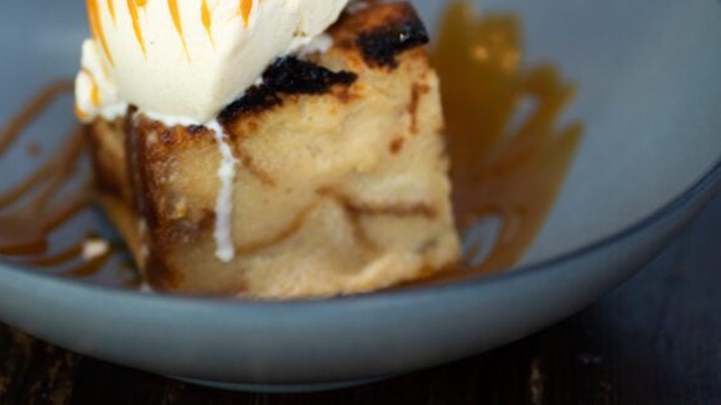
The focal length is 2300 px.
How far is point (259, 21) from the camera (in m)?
0.509
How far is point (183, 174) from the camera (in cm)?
51.0
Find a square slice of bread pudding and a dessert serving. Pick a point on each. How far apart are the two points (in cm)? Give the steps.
Square slice of bread pudding: pixel (294, 174), depth: about 51.7 cm
Dessert serving: pixel (262, 82), depth: about 51.7 cm
Difference in the image plane: about 2.2 cm
Depth difference = 51.7 - 51.7 = 0.0 cm
Distance = sqrt(difference in the image plane^2 + depth difference^2) = sqrt(2.2^2 + 0.0^2) = 2.2 cm
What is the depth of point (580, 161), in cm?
54.5
